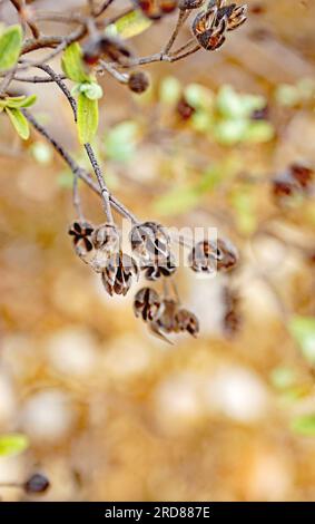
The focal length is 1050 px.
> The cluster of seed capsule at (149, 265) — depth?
The cluster of seed capsule at (149, 265) sits about 26.0 cm away.
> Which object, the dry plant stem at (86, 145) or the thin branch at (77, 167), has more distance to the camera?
I'd go with the thin branch.
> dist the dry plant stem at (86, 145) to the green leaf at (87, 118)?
Somewhere around 0.6 cm.
